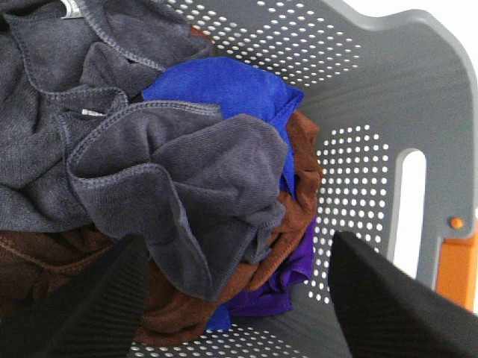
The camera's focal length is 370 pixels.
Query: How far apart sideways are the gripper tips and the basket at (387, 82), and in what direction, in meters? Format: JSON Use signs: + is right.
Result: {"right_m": 0.134}
